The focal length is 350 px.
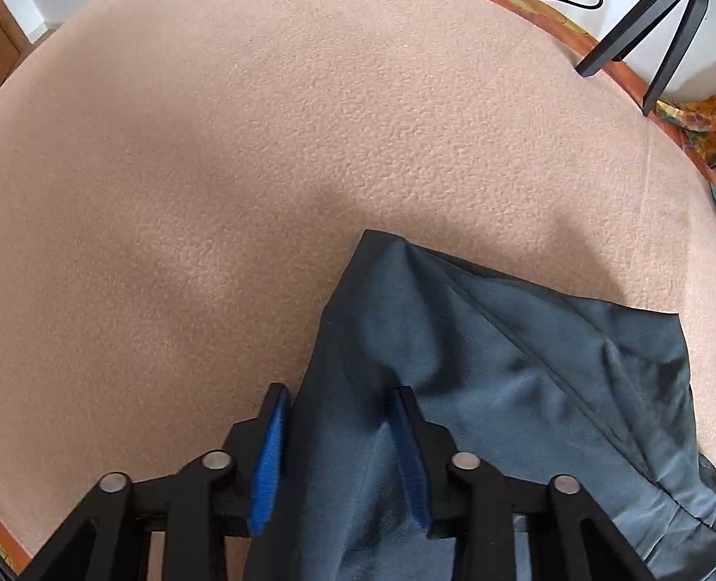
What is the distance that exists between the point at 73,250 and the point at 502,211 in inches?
7.22

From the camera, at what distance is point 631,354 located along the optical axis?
119 mm

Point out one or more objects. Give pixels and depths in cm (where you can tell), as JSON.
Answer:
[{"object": "black tripod", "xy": [682, 41]}, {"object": "peach blanket", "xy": [219, 176], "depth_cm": 12.7}]

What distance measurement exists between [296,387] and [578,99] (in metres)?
0.235

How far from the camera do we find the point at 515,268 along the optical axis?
13.0 cm

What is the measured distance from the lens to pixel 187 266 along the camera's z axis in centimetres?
11.6

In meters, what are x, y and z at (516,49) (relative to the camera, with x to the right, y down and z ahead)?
(0.108, -0.161, 0.174)

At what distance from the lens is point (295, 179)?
129 mm

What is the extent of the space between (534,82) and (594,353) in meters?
0.159

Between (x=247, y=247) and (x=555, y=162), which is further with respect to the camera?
(x=555, y=162)

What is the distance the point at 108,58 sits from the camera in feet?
0.480

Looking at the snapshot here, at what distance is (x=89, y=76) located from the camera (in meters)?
0.142

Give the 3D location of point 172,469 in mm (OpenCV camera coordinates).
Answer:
(-64, 62, 97)

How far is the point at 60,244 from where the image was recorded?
112 millimetres

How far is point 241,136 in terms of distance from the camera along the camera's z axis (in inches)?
5.22

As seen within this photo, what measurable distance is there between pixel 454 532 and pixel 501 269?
0.318 feet

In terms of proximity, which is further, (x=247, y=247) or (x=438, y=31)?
(x=438, y=31)

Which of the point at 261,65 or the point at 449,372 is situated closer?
the point at 449,372
